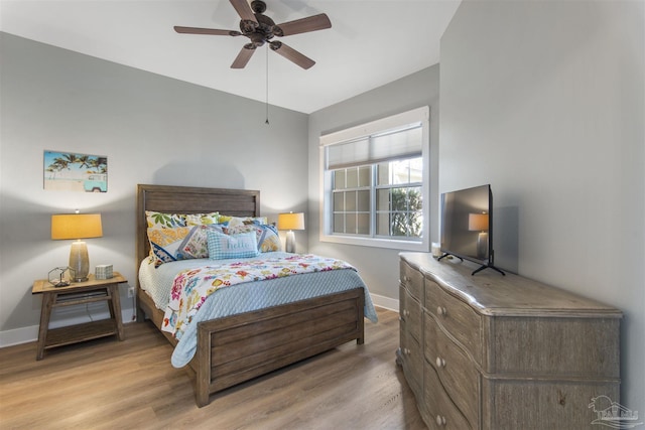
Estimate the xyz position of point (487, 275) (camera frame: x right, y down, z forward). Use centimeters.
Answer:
(86, 32, 155)

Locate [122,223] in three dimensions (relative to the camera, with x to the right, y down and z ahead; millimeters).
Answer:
(-2199, 89, 3256)

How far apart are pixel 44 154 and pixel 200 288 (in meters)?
2.31

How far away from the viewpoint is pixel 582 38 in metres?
1.23

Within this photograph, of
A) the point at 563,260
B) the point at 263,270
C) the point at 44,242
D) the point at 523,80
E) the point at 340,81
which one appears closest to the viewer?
the point at 563,260

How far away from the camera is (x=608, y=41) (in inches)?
43.3

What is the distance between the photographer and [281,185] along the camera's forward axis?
4.60 m

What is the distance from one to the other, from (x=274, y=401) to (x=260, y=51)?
307 centimetres

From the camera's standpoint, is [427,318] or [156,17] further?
[156,17]

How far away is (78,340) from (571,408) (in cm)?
336

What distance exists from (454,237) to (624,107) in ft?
3.47

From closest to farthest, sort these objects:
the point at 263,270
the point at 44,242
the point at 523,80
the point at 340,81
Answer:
1. the point at 523,80
2. the point at 263,270
3. the point at 44,242
4. the point at 340,81

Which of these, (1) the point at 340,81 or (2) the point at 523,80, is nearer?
(2) the point at 523,80

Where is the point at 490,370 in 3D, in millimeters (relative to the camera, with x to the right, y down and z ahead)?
(568, 525, 1002)

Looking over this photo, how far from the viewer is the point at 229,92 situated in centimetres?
399

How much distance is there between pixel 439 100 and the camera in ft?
9.70

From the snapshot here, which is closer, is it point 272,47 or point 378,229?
point 272,47

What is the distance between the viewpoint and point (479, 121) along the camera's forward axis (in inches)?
83.3

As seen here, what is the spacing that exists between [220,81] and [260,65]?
70 cm

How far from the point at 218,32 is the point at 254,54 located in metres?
0.90

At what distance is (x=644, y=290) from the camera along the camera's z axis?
937 mm

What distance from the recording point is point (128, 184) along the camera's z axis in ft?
10.8

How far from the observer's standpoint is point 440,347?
4.68 feet
